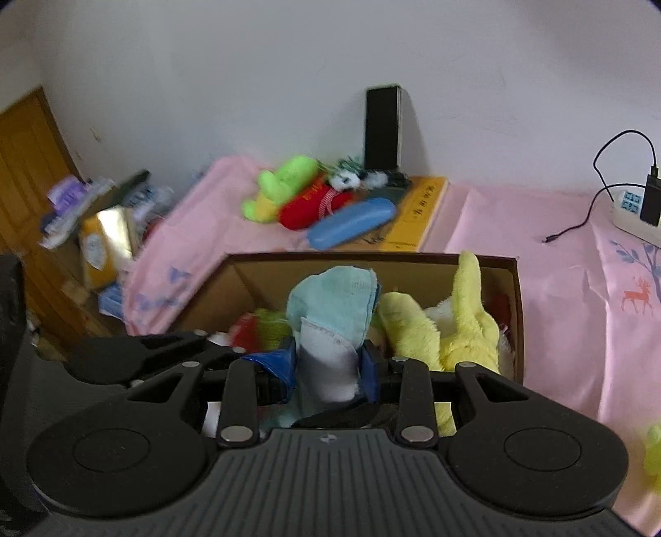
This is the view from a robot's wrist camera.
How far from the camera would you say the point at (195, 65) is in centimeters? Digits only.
64.4

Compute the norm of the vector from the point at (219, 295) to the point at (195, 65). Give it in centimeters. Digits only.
69.3

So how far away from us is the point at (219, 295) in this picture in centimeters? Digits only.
35.8

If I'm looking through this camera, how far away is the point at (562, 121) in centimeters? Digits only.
36.3

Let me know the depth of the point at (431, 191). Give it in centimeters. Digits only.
54.2

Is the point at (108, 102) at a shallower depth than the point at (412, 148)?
No

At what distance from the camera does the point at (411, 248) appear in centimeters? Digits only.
44.0

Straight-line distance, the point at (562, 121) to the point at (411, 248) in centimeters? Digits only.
35.9

